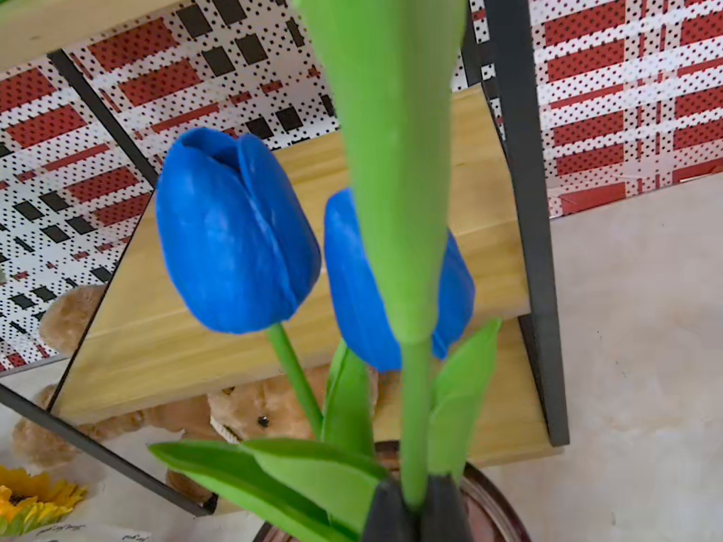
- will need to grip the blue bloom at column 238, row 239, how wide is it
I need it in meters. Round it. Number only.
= 0.03
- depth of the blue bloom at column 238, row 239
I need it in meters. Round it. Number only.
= 0.10
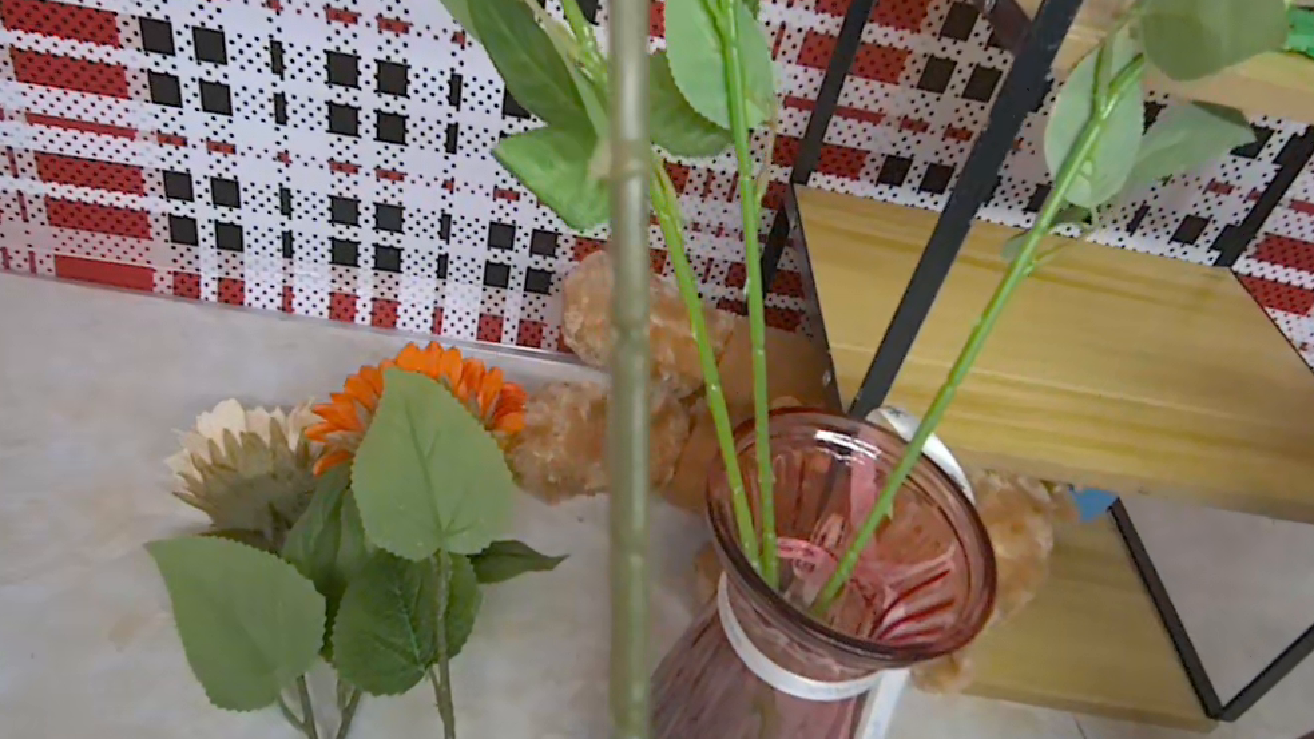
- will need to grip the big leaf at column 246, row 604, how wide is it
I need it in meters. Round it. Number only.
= 0.07
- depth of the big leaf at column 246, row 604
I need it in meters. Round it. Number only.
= 0.43
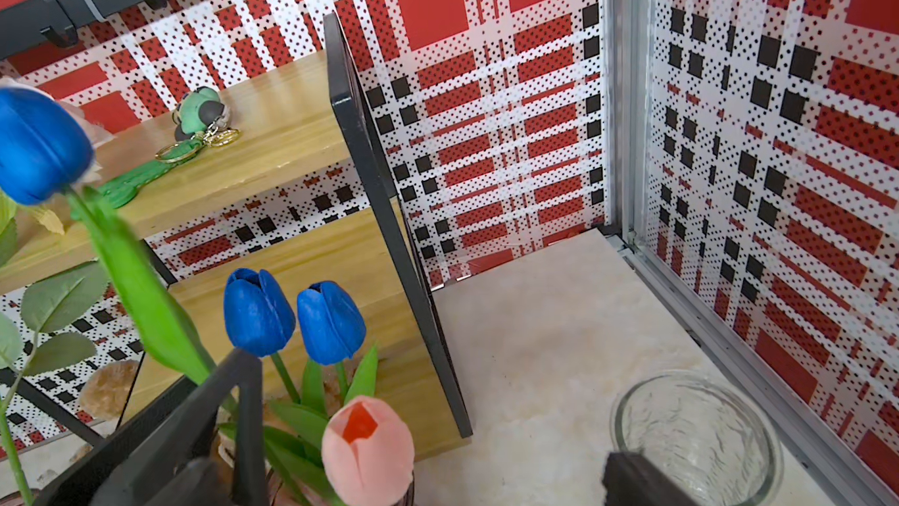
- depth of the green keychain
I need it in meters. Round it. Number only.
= 0.32
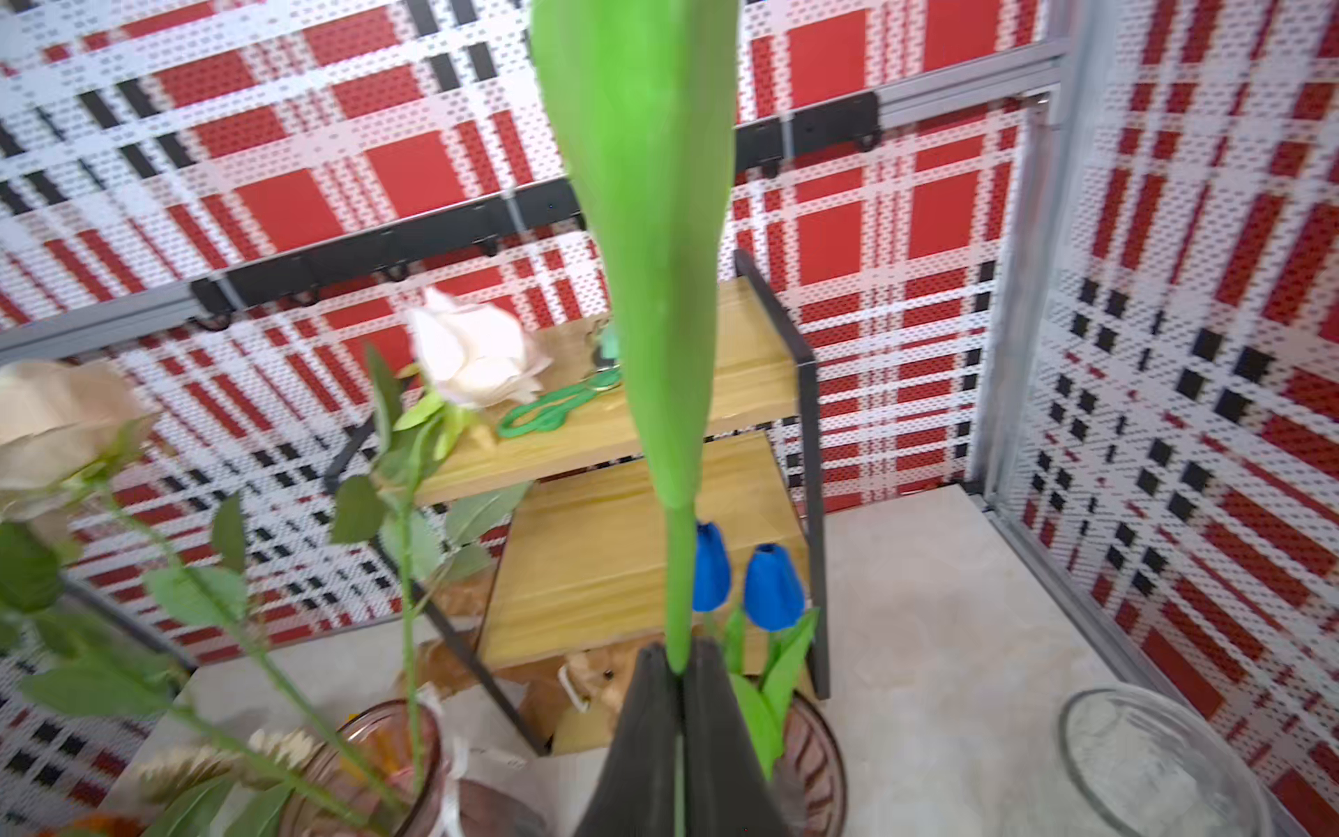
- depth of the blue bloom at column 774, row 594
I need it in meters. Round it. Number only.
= 0.24
